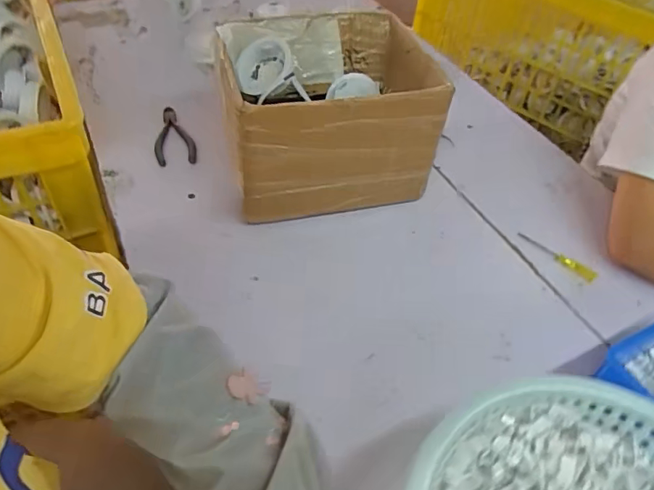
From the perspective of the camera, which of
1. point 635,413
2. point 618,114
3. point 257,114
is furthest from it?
point 618,114

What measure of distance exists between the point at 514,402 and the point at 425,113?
0.31 metres

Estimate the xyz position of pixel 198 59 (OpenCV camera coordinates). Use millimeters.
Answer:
(-218, -313, 836)

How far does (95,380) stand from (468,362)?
0.33 metres

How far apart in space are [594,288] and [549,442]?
10.72 inches

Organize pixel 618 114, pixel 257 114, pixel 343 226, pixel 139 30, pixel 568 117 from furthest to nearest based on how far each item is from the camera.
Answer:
pixel 568 117 → pixel 139 30 → pixel 618 114 → pixel 343 226 → pixel 257 114

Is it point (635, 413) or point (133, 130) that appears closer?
point (635, 413)

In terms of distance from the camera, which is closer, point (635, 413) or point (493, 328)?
point (635, 413)

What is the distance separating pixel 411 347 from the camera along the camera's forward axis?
0.49 meters

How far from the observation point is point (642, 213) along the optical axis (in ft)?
1.85

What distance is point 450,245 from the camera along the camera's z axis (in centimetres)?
57.8

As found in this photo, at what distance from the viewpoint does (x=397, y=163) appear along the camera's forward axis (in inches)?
22.17

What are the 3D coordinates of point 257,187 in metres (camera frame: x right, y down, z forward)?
(-0.073, -0.060, 0.516)

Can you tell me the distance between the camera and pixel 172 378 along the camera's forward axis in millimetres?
341

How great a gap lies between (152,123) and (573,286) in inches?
24.17

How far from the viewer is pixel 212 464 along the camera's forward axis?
32.6 cm

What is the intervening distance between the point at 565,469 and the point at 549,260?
0.29 m

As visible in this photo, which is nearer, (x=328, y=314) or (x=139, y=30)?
(x=328, y=314)

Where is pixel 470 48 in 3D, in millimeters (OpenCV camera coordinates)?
(430, -586, 1477)

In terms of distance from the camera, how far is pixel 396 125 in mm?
525

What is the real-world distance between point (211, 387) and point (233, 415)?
1.00 inches

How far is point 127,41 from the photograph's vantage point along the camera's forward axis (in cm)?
85.4

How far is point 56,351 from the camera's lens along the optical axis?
30.2 centimetres
